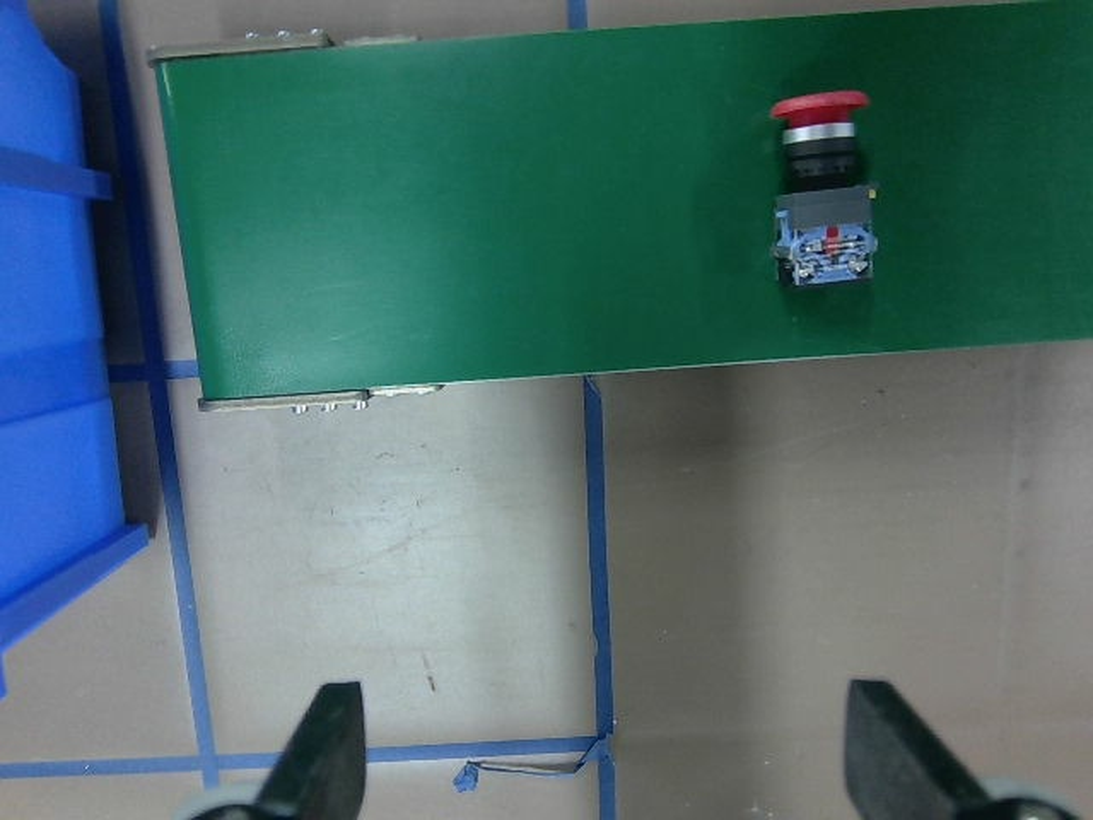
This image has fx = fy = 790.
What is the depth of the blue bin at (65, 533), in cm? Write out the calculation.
True size ≈ 25.5 cm
Opposite edges: (74, 77), (74, 597)
Apparent size = 597 − 77 = 520 px
Depth = focal length × true size ÷ apparent size = 790 × 25.5 ÷ 520 = 38.7 cm
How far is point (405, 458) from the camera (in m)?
0.441
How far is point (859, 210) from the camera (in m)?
0.332
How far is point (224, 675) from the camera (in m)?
0.462
